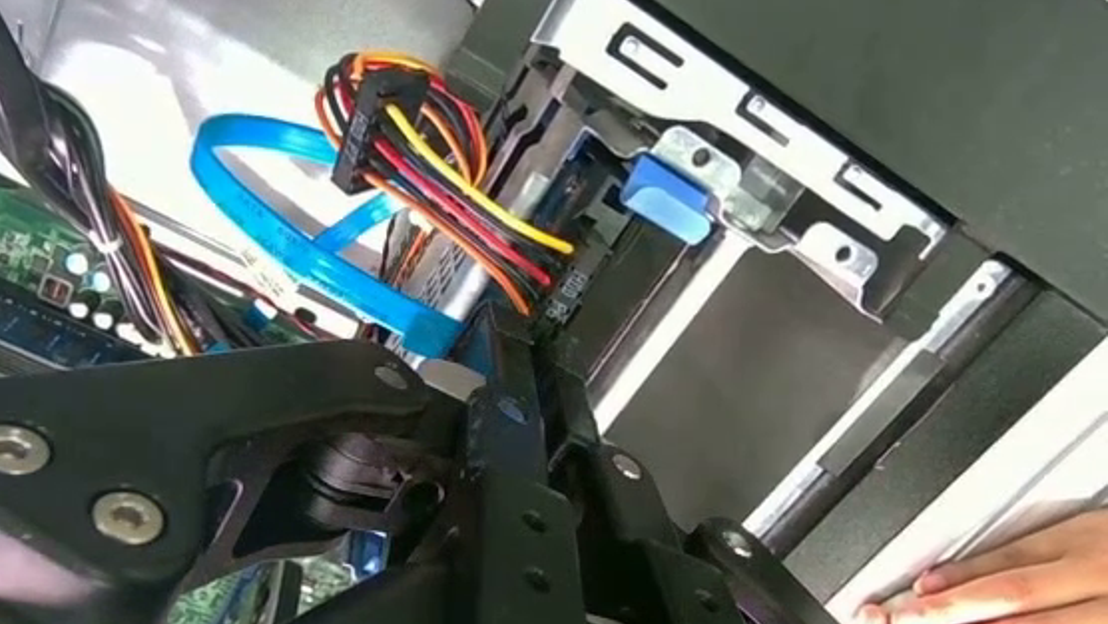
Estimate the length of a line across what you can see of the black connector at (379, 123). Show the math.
Physical span ≈ 2.5 cm
Opposite edges: (352, 193), (401, 70)
Apparent span = √((401 - 352)² + (193 - 70)²) = 132 px
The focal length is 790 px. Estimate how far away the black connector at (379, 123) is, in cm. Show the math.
Depth = focal length × physical span / apparent span = 790 × 2.5 / 132 = 15.0 cm
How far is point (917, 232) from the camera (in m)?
0.143
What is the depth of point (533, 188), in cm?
15.4
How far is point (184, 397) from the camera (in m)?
0.090
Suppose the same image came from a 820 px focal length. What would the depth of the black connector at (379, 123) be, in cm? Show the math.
Depth = focal length × physical span / apparent span = 820 × 2.5 / 132 = 15.5 cm
